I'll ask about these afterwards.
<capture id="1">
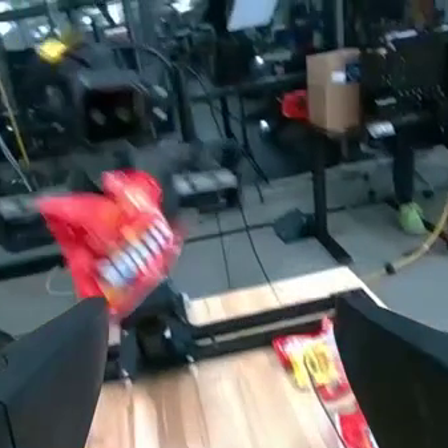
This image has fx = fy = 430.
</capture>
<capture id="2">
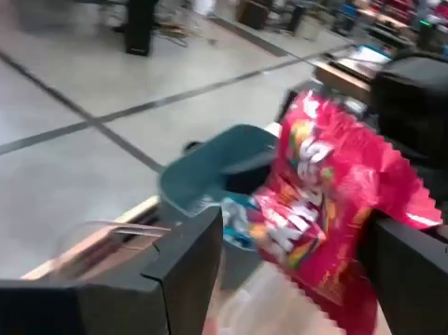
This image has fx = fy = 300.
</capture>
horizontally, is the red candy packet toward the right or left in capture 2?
right
